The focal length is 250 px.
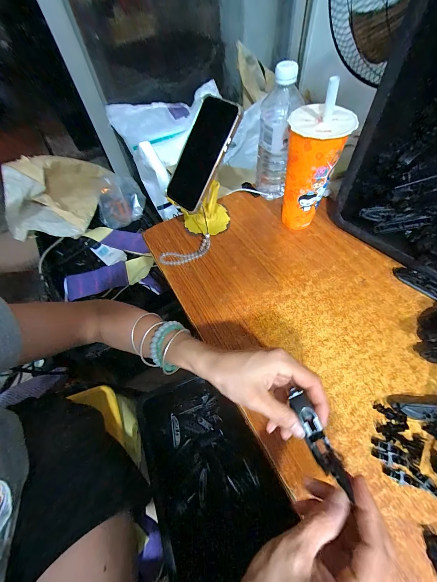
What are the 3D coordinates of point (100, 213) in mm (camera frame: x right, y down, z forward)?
(-452, -298, 976)

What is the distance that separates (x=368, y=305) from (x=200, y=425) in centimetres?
53.2

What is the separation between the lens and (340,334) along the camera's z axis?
1.214 feet

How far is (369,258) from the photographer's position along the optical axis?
44.0 centimetres

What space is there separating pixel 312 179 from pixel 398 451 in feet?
1.21

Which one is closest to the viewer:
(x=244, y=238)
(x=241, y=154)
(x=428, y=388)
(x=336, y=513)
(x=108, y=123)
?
(x=336, y=513)

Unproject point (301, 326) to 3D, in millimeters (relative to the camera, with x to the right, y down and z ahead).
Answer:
(124, 53, 380)

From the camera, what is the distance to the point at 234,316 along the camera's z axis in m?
0.40

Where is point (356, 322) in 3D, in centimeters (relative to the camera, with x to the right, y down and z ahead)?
(20.5, 4.7, 37.9)

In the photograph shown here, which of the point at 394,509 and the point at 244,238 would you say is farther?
the point at 244,238

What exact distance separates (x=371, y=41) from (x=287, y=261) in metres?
0.48

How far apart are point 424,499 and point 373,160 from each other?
441mm

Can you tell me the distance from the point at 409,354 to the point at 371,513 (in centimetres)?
24.5

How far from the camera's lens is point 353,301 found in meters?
0.40

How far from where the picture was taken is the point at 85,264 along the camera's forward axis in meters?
0.92

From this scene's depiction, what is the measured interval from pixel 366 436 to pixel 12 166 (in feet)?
3.96

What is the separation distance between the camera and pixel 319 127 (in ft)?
1.13

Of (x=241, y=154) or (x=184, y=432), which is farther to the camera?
(x=241, y=154)

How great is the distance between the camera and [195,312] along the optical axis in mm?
405

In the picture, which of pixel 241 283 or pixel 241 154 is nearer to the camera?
pixel 241 283

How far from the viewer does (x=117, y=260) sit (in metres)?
0.89

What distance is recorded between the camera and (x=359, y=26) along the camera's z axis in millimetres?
487

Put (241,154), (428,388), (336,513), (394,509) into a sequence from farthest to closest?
(241,154) > (428,388) > (394,509) > (336,513)
